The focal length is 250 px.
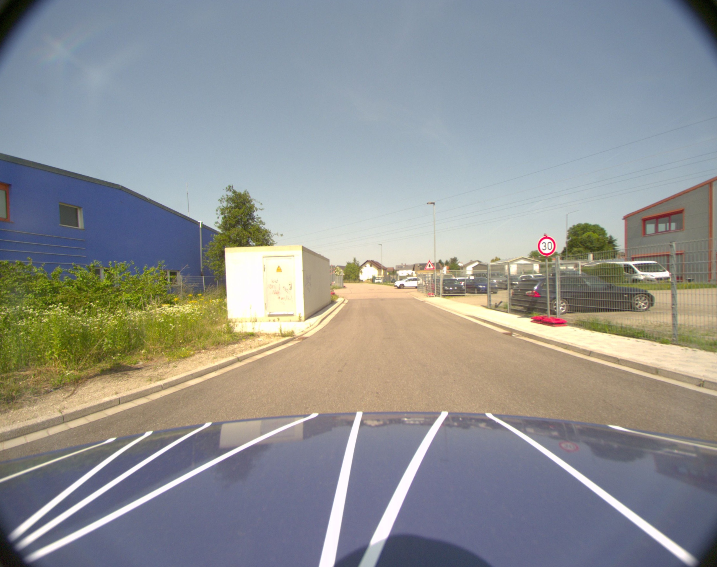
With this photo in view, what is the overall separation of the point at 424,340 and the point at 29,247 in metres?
17.7

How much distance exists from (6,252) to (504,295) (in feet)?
69.2

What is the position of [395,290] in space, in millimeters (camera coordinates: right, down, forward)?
(4260, 530, 30505)

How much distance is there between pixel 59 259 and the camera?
41.0ft

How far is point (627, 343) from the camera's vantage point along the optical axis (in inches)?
229

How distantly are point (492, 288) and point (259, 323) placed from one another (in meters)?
10.2

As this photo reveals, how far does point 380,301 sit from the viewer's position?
18.9 metres

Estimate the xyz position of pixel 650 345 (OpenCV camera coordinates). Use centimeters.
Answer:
(628, 127, 543)

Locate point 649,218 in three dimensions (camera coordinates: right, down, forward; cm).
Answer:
(2493, -582, 2165)

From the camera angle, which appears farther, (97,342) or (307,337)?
(307,337)

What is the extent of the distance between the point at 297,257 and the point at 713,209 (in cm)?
2862

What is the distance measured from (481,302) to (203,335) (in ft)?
48.0

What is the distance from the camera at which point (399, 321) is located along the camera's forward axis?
33.3 feet

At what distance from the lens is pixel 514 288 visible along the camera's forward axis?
9.66 m

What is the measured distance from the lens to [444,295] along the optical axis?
19634 mm

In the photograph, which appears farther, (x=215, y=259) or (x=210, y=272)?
(x=210, y=272)

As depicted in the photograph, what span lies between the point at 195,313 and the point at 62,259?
1122 centimetres

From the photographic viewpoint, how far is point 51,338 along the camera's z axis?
437cm

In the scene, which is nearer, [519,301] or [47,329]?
[47,329]

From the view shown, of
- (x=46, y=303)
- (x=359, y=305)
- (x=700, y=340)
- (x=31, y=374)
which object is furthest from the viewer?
(x=359, y=305)

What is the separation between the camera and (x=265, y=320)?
961cm

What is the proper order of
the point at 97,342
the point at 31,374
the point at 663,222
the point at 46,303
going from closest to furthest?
the point at 31,374, the point at 97,342, the point at 46,303, the point at 663,222

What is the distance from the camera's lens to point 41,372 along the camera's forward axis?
439 cm
